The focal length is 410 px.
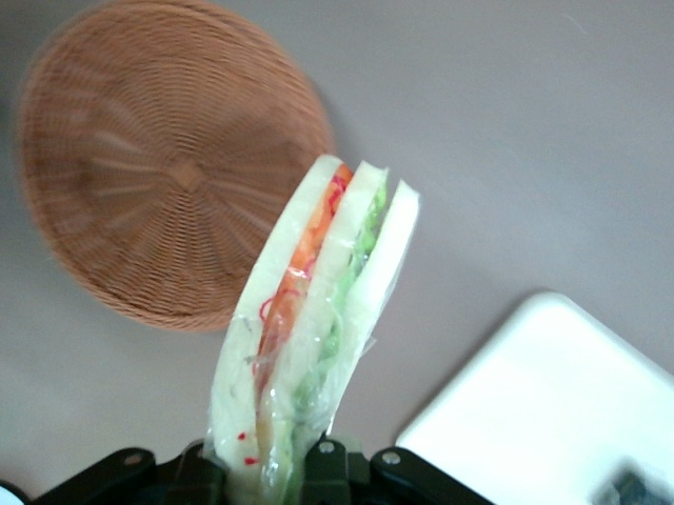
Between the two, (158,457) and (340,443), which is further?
(158,457)

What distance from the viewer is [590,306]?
1.393 ft

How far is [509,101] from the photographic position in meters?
0.384

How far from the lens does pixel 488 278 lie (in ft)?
1.394

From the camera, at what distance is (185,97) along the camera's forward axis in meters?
0.393

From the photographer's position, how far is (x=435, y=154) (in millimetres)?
400

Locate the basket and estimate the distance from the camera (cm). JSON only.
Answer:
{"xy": [158, 158], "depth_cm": 41.0}

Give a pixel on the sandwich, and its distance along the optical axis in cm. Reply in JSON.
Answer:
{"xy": [315, 315], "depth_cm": 12.3}

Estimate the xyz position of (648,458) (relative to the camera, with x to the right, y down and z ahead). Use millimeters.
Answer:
(349, 227, 461)

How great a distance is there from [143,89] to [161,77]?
0.87 inches

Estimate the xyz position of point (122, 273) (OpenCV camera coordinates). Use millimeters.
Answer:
(-219, 15, 410)

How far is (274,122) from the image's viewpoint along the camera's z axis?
0.390 metres

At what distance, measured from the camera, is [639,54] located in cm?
36.8

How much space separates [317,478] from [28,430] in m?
0.584

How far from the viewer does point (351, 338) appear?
0.127 m

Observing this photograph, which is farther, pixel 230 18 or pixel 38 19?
pixel 38 19

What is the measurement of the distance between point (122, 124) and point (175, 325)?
0.205 m

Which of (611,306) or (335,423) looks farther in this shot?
(335,423)

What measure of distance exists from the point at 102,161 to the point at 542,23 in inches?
17.25
